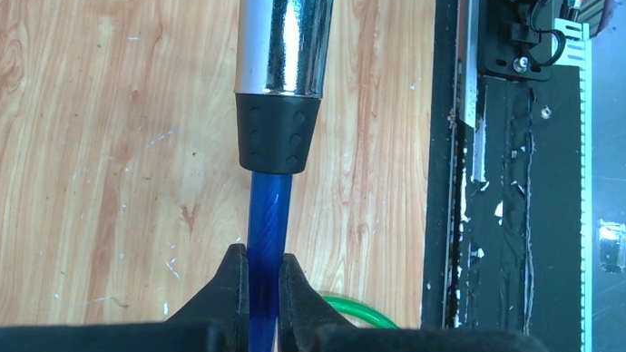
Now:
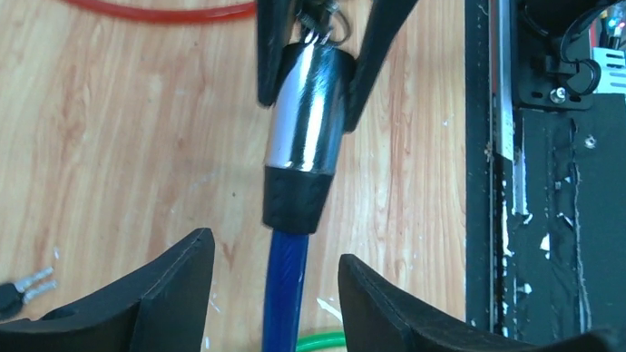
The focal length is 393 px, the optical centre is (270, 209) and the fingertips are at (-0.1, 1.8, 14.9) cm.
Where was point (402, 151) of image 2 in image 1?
[369, 114]
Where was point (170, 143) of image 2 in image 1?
[123, 95]
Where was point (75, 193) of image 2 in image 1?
[14, 148]
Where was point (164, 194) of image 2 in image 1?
[117, 151]
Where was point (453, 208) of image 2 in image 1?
[416, 174]
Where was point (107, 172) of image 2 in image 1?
[51, 125]
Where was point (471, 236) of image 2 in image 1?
[431, 202]
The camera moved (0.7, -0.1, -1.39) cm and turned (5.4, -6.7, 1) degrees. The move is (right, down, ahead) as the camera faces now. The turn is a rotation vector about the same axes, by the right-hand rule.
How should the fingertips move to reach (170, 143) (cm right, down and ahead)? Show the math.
Match in image 1: (123, 95)
Lens distortion: small
With the camera's turn undone = (123, 95) rotated by (-5.4, 6.7, -1) degrees = (174, 140)
Disparity in x = 174 − 170 = 4 px, too small to triangulate
Depth by eye ≈ 35.8 cm
Right of the camera = (x − centre x) × depth ÷ focal length = (170 − 270) × 35.8 ÷ 393 = -9.1 cm
Down from the camera = (y − centre y) × depth ÷ focal length = (143 − 209) × 35.8 ÷ 393 = -6.0 cm
From the fingertips = (right, down, depth) − fingertips = (-9.1, -6.0, 35.8) − (-0.1, 1.8, 14.9) = (-9.0, -7.8, 20.9) cm
Between the fingers? no
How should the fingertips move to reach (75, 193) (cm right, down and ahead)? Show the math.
Match in image 1: (14, 148)
Lens distortion: small
With the camera's turn undone = (14, 148) rotated by (-5.4, 6.7, -1) degrees = (76, 192)
Disparity in x = 76 − 75 = 1 px, too small to triangulate
Depth by eye ≈ 34.8 cm
Right of the camera ≈ -17.4 cm
Down from the camera ≈ -1.5 cm
From the fingertips = (right, down, depth) − fingertips = (-17.4, -1.5, 34.8) − (-0.1, 1.8, 14.9) = (-17.3, -3.3, 19.9) cm
Between the fingers? no
